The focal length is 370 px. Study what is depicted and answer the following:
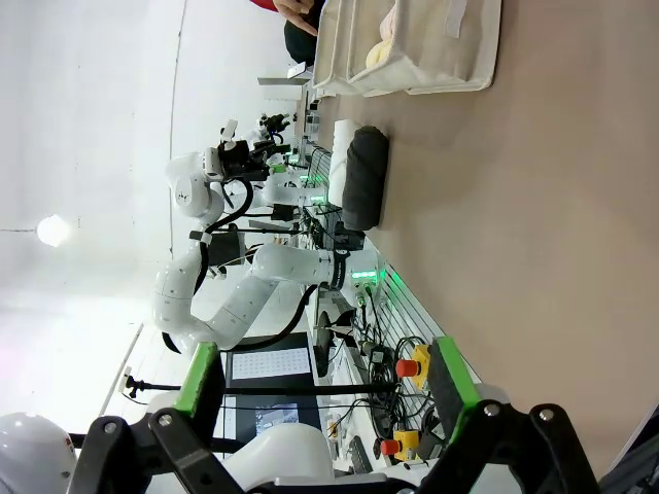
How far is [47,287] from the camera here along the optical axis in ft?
13.496

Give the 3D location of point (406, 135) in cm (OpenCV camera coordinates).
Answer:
(13.7, -21.4, 64.4)

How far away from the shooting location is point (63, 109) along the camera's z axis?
3.900 m

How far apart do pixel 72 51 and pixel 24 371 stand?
405.9 cm

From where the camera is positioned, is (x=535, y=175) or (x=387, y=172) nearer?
(x=535, y=175)

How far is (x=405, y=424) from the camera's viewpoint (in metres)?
0.897

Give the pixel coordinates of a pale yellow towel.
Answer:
(378, 53)

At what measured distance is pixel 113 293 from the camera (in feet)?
14.165

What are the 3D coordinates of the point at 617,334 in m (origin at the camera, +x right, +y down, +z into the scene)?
(0.213, 0.060, 0.215)

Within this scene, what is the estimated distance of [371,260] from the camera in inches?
46.16

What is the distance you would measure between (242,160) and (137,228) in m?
4.489

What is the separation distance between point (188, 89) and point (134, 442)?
505.5cm

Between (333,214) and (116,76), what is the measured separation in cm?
391.5

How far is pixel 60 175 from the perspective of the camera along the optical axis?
416.1cm

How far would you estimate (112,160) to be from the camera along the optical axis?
4313mm

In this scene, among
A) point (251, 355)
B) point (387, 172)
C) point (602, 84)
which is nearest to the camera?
point (602, 84)

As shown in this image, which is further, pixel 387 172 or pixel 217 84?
pixel 217 84

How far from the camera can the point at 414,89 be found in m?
0.577
